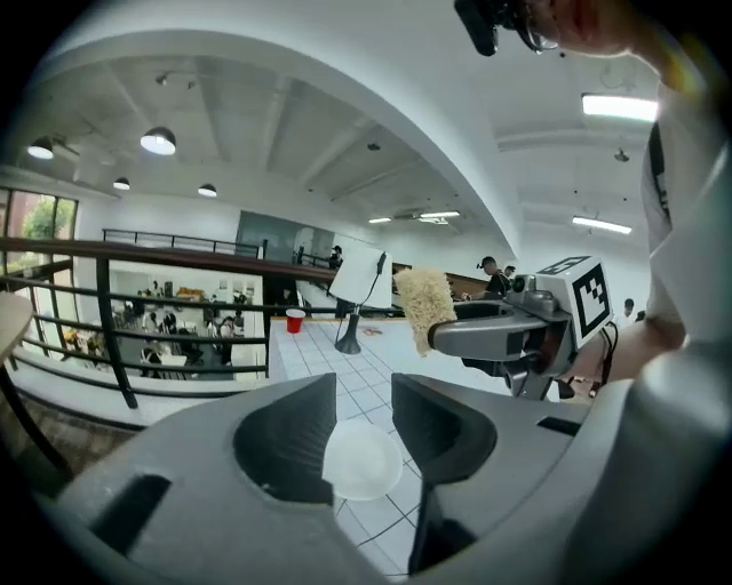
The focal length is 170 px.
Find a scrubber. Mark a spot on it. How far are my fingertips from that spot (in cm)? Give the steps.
Where the fingertips would meet: pixel (378, 370), depth ≈ 11.0 cm
Scrubber: pixel (426, 307), depth ≈ 14.5 cm
Ahead = object depth − fingertip depth = 14.5 − 11.0 = 3.5 cm
Right of the fingertips ≈ 4.3 cm
Down from the fingertips ≈ -3.9 cm
Distance = √(ahead² + right² + down²) = √(3.5² + 4.3² + (-3.9)²) = 6.8 cm
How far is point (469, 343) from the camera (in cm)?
11.9
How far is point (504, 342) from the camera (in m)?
0.109
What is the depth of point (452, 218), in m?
5.007
